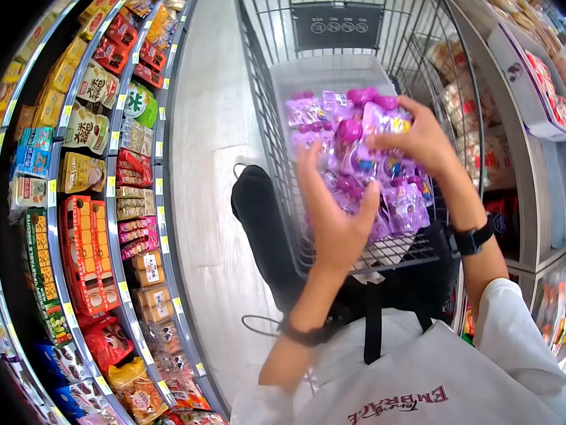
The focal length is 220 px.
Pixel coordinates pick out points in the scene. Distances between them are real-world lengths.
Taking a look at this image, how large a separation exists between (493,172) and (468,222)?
1.517 feet

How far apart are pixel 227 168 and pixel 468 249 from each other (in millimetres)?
1058

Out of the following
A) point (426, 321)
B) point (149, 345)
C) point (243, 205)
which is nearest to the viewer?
point (426, 321)

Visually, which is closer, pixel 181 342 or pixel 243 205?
pixel 243 205

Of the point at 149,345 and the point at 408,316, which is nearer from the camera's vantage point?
the point at 408,316

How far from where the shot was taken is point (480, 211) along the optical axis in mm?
194

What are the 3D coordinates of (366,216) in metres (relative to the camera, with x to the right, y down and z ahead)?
(0.089, 0.004, 0.222)

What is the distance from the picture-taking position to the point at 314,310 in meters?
0.250

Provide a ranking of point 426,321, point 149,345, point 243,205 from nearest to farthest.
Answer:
point 426,321 < point 243,205 < point 149,345

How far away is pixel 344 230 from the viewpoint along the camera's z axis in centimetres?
22.8

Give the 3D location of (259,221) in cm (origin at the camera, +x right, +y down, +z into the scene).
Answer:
(-5.1, 1.9, 47.8)

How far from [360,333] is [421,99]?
31.35 inches

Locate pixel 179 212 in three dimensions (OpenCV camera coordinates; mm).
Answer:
(-578, -4, 1125)

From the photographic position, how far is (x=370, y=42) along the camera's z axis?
446 millimetres

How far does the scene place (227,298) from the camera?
110.7 centimetres

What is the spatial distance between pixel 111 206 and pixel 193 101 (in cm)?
79.3

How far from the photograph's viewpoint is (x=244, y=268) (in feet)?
3.607

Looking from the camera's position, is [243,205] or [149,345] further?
[149,345]

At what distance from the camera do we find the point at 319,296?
0.247 m

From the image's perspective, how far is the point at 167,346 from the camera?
90.3cm

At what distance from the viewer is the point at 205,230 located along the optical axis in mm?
1100

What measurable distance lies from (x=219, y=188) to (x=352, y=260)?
3.143ft

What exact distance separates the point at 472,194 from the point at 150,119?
1.310m
